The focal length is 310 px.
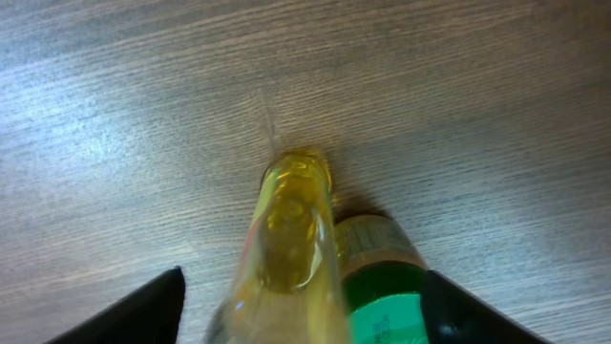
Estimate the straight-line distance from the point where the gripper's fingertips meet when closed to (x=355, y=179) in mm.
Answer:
125

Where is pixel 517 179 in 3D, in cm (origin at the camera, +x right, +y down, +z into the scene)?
(15.1, 0.6, 21.5)

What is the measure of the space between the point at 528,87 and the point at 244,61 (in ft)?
0.59

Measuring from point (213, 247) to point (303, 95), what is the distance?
4.93 inches

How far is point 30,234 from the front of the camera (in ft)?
0.71

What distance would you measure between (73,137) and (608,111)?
13.73 inches

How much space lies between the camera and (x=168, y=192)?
21.0 centimetres

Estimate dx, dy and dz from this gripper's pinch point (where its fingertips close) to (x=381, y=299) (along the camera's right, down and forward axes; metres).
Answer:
(0.036, 0.023, 0.045)

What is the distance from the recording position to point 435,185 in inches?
8.43

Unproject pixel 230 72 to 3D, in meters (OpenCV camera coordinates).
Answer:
(-0.044, -0.060, 0.188)

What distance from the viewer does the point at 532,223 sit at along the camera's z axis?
225 millimetres

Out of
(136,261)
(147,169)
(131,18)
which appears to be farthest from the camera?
(136,261)

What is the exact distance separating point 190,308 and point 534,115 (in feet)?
0.92

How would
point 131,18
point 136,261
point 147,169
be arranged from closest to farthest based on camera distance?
1. point 131,18
2. point 147,169
3. point 136,261

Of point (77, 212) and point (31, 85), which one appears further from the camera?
point (77, 212)

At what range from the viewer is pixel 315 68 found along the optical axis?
18.9 centimetres

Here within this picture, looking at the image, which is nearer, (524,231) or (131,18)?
(131,18)

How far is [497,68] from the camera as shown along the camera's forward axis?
0.19 meters

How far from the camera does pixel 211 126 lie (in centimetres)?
19.7

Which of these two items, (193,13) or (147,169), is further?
(147,169)

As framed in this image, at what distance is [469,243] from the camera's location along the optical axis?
0.750 feet

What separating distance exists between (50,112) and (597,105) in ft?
1.15

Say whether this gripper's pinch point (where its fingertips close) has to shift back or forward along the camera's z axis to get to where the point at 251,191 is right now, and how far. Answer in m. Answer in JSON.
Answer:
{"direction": "forward", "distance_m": 0.116}

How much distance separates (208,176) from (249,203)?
0.03 metres

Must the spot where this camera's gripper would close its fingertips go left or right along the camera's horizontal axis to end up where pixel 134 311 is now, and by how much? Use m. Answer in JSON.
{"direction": "left", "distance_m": 0.037}

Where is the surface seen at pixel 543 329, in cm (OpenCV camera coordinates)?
(20.1, 13.2, 25.6)

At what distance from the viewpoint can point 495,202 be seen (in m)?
0.22
